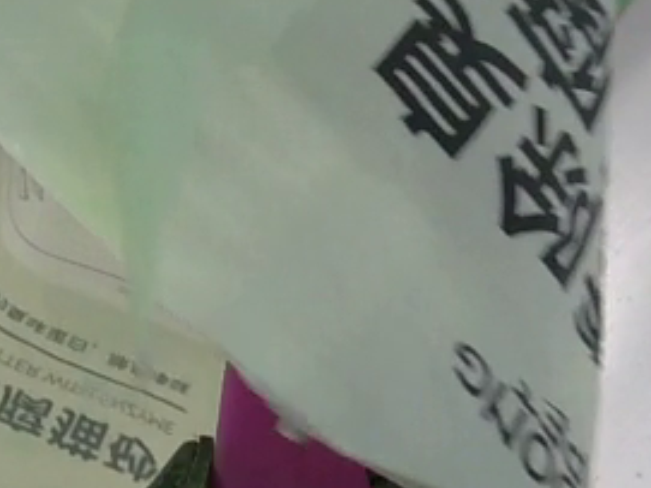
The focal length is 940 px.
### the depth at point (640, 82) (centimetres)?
31.0 cm from the camera.

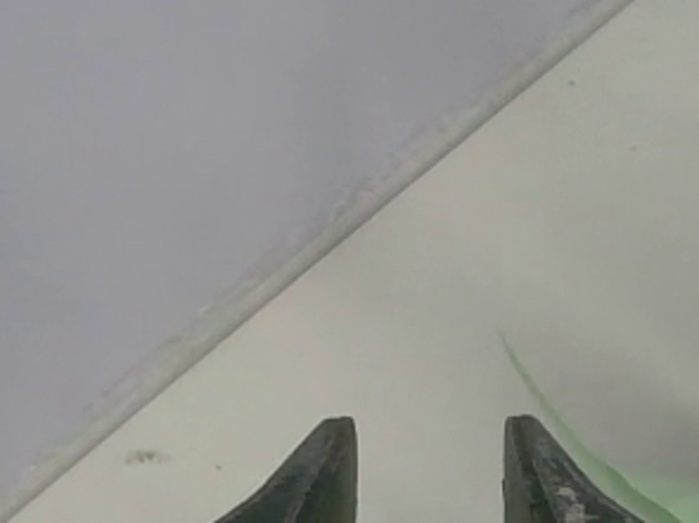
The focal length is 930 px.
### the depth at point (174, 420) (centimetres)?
61.1 cm from the camera.

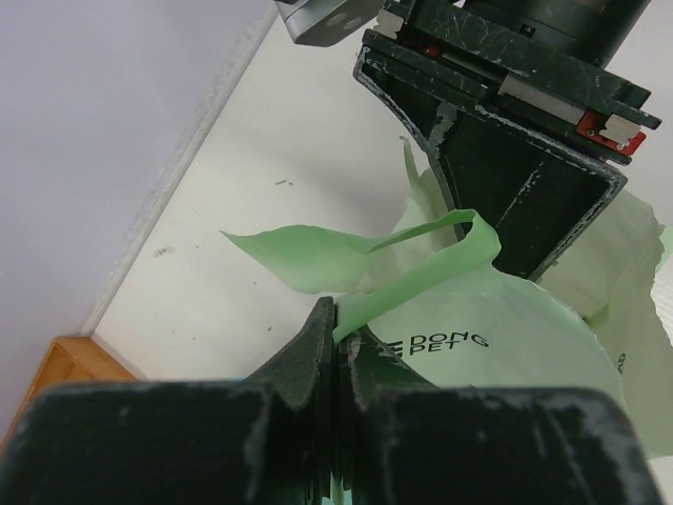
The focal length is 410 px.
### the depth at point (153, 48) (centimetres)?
43.2 cm from the camera.

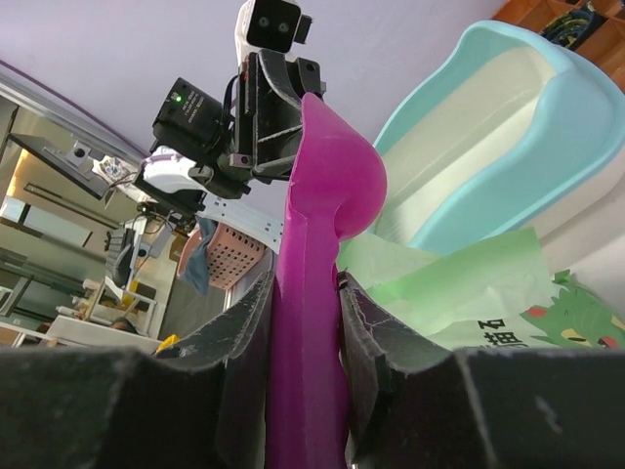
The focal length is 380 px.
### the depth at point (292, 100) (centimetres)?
27.8 cm from the camera.

